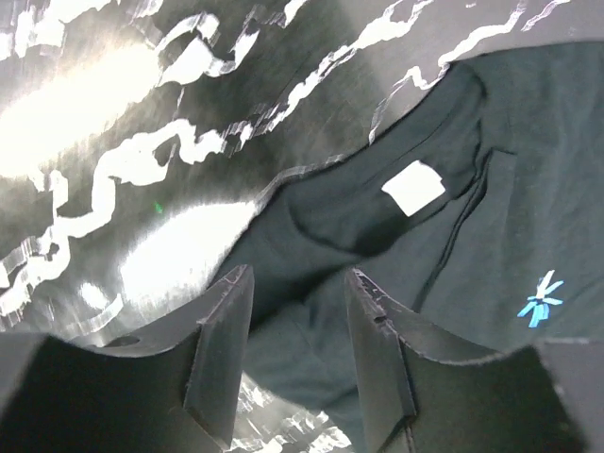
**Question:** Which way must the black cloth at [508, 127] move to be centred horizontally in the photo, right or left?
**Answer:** left

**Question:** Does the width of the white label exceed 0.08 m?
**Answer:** No.

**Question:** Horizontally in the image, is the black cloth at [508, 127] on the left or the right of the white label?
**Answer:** right

